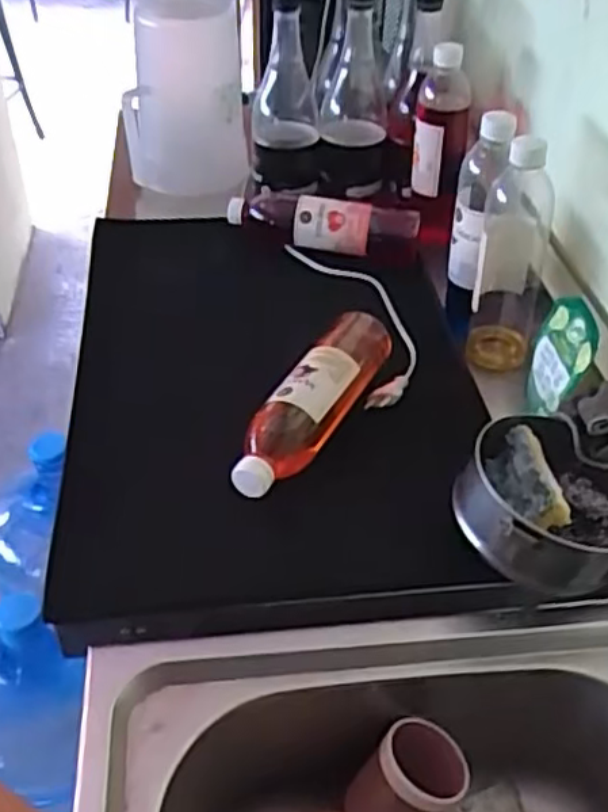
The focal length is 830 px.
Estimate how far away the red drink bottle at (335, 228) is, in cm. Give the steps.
Edges: (227, 210), (419, 236)
Real span ≈ 23.7 cm
Span in pixels = √((419 - 227)² + (236 - 210)²) = 194 px
Depth = focal length × real span / span in pixels = 830 × 23.7 / 194 = 101.4 cm
